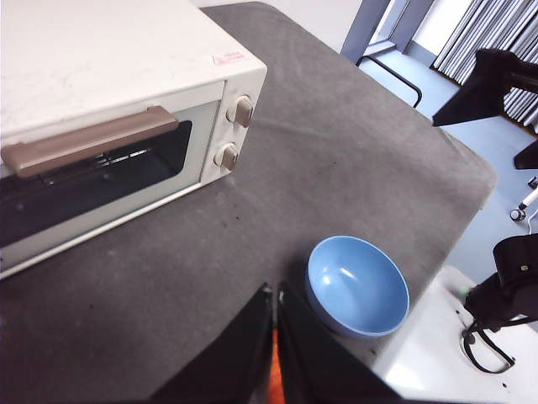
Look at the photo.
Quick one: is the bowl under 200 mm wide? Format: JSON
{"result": true}
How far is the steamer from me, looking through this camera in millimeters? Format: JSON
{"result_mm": 335}
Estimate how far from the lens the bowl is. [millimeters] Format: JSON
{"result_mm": 523}
